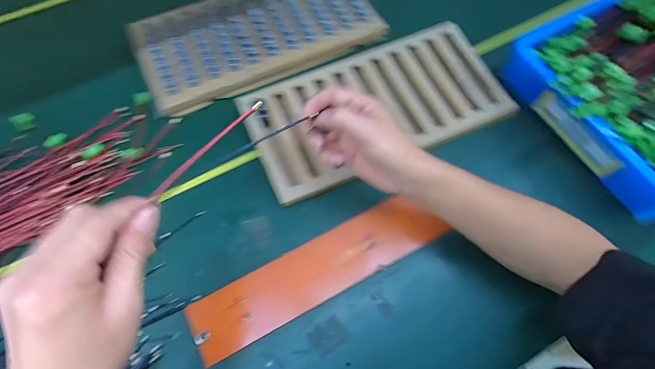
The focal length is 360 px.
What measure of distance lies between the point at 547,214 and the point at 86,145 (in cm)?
58.3

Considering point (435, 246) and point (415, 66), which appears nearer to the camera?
point (435, 246)

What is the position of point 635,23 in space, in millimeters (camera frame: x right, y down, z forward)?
(407, -213, 476)

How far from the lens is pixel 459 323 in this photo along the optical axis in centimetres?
42.1

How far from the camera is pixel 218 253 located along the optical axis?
45.6 cm

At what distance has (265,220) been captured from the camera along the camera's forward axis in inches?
18.40

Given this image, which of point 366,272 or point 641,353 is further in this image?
point 366,272

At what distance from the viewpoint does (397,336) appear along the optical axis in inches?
16.68

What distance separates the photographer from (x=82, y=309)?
20.3cm

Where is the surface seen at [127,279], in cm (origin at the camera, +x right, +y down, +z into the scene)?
(-12.8, 6.1, 23.1)

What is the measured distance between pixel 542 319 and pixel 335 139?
305 mm

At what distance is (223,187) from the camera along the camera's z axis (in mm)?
483

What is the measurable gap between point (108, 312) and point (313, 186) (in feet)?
0.936

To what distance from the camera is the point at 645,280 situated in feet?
1.088

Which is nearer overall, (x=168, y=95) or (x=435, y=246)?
(x=435, y=246)

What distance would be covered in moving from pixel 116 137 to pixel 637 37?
2.351 feet

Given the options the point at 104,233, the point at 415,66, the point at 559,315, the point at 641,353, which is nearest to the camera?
the point at 104,233

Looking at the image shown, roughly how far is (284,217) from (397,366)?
0.722 ft

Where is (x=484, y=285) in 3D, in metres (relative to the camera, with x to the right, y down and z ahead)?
(0.186, 0.120, 0.426)

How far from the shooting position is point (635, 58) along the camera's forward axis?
481mm

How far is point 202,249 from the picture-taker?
0.457 m

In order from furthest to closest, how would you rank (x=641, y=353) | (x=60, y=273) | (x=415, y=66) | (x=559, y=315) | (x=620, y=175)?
(x=415, y=66)
(x=620, y=175)
(x=559, y=315)
(x=641, y=353)
(x=60, y=273)

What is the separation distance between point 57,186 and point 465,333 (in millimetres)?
544
